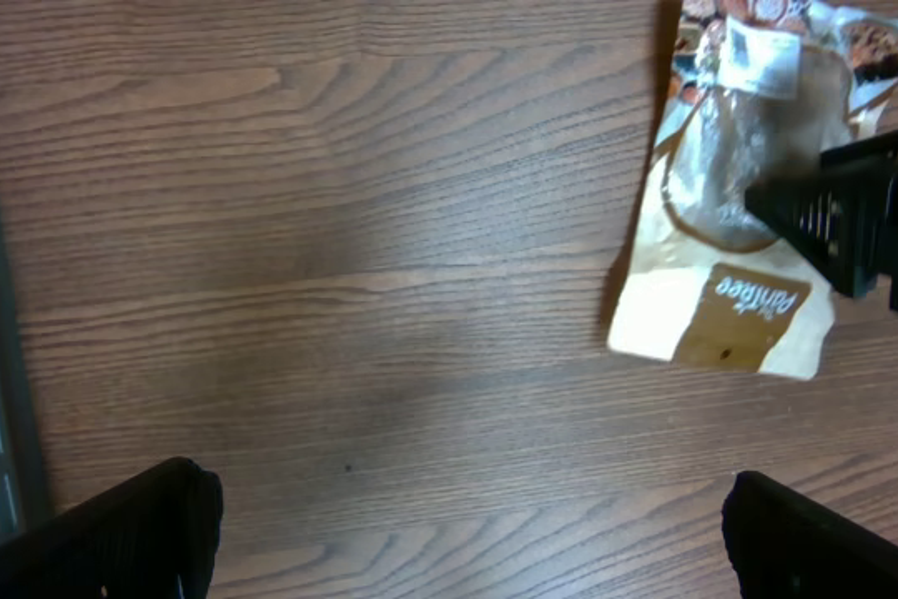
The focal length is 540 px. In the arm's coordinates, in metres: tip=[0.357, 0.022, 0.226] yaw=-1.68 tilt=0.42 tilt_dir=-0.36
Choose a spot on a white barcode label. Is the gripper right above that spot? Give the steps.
White barcode label: at (760, 52)
Going straight down, the gripper lands at: (425, 336)
Error right in the picture: about 0.203 m
Error up in the picture: about 0.177 m
Picture right, in the arm's axes = (cos(yaw), sin(yaw)) = (cos(-1.68), sin(-1.68)) = (-0.109, -0.994)
Picture up, in the arm's axes = (-sin(yaw), cos(yaw)) = (0.994, -0.109)
Move = error right * picture right + error up * picture up = 0.203 * (-0.109, -0.994) + 0.177 * (0.994, -0.109) = (0.154, -0.221) m
Goal = tip + move = (0.357, 0.022) + (0.154, -0.221) = (0.511, -0.199) m
Length of the move = sqrt(0.154^2 + (-0.221)^2) = 0.269 m
Lined up (within 0.02 m)? 0.269 >= 0.02, so no
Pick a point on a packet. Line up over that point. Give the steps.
Packet: at (790, 65)
Going straight down, the gripper lands at: (425, 336)
Error right in the picture: about 0.223 m
Error up in the picture: about 0.170 m
Picture right, in the arm's axes = (cos(yaw), sin(yaw)) = (cos(-1.68), sin(-1.68)) = (-0.109, -0.994)
Picture up, in the arm's axes = (-sin(yaw), cos(yaw)) = (0.994, -0.109)
Move = error right * picture right + error up * picture up = 0.223 * (-0.109, -0.994) + 0.170 * (0.994, -0.109) = (0.145, -0.240) m
Goal = tip + move = (0.357, 0.022) + (0.145, -0.240) = (0.502, -0.218) m
Length of the move = sqrt(0.145^2 + (-0.240)^2) = 0.280 m
Lined up already (within 0.02 m)? 0.280 >= 0.02, so no
